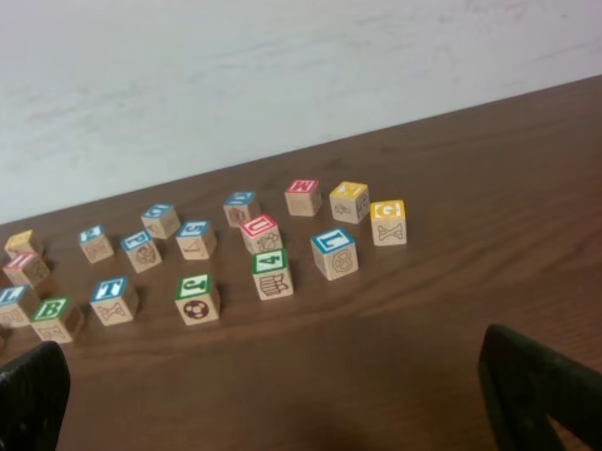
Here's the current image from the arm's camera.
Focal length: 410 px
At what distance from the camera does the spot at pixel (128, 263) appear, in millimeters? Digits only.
441
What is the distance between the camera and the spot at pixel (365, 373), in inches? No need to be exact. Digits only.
11
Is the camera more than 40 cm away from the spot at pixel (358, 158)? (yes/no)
Yes.
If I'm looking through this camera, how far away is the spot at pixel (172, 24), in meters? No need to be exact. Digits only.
0.49
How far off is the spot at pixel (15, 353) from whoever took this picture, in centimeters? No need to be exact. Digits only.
35
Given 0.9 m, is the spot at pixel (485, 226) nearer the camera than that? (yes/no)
Yes.
